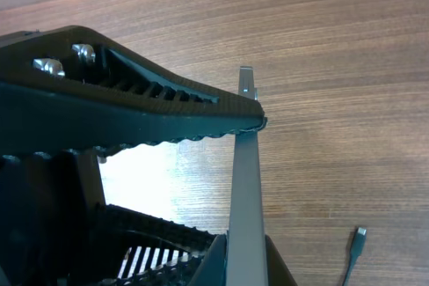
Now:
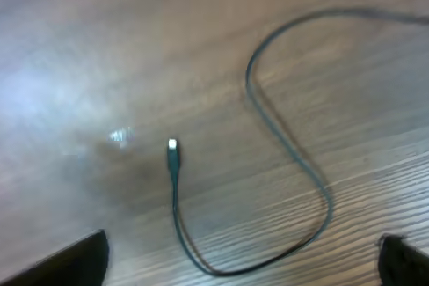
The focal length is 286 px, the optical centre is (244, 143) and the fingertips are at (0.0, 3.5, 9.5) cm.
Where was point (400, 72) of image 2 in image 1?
out of view
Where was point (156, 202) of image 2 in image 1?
[322, 280]
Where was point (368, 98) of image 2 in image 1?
out of view
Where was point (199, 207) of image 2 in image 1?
out of view
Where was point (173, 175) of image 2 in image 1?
[351, 260]
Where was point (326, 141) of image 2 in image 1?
out of view
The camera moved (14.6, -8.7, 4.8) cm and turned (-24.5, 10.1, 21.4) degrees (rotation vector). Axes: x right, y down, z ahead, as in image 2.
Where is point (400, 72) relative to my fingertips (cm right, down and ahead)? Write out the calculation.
Same point in image 1: out of view, so can't triangulate
Estimated depth: about 26.8 cm
Right of the camera: about 14.8 cm
Down from the camera: about -6.7 cm
From the fingertips = (right, down, depth) - fingertips = (14.8, -6.7, 26.8) - (0.0, 3.5, 9.5) = (14.8, -10.2, 17.3) cm
Is that point where the fingertips would close? no
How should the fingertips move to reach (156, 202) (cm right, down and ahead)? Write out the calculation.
Same point in image 1: (322, 280)
Lens distortion: small
Corrected for the turn = (322, 280) rotated by (24.5, -10.1, -21.4) degrees = (284, 125)
Shift in x = 284 - 156 = 128 px
Pixels from centre = 284 - 244 = 40 px
Depth = (focal length * move right - pixels from centre * move ahead) / shift = (286 * 14.6 - 40 * 4.8) / 128 = (4175.6 - 192) / 128 = 3983.6 / 128 = 31.1 cm
Right of the camera = (x - centre x) * depth / focal length = (156 - 244) * 31.1 / 286 = -9.6 cm
Down from the camera = (y - centre y) * depth / focal length = (202 - 143) * 31.1 / 286 = 6.4 cm
From the fingertips = (right, down, depth) - fingertips = (-9.6, 6.4, 31.1) - (0.0, 3.5, 9.5) = (-9.6, 2.9, 21.6) cm
Is that point where the fingertips would close? no
